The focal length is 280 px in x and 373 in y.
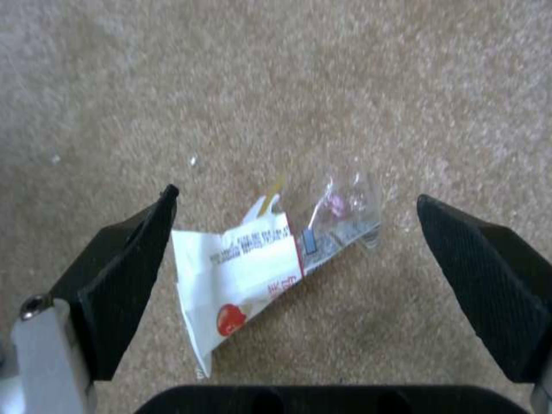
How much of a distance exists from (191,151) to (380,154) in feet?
0.447

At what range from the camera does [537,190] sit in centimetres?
19.8

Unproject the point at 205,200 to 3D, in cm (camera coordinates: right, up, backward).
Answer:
(-4.9, 0.3, -18.9)

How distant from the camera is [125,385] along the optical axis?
0.531 feet

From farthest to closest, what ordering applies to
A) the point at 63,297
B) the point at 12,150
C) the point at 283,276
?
1. the point at 12,150
2. the point at 283,276
3. the point at 63,297

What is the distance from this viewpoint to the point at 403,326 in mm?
177

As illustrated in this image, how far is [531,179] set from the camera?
0.654ft

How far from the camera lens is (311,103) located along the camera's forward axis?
209mm

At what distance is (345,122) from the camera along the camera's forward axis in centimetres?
20.7

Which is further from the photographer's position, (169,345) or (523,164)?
(523,164)

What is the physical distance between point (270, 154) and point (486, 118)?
0.166m

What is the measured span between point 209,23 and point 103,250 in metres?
0.187

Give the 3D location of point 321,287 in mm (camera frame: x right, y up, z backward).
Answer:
(28, -39, -180)

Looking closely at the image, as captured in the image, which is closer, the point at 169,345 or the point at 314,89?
the point at 169,345

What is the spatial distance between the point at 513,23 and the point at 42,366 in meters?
0.332

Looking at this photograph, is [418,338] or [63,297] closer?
[63,297]

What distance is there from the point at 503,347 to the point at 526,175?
0.581 ft

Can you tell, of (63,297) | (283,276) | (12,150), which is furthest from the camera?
(12,150)

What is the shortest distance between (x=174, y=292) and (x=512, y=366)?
164 mm

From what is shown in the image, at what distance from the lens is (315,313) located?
0.176 metres

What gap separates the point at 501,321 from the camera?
0.077 metres

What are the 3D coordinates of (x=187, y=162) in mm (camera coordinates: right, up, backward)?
(-63, 24, -195)

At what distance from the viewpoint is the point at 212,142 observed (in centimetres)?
19.9
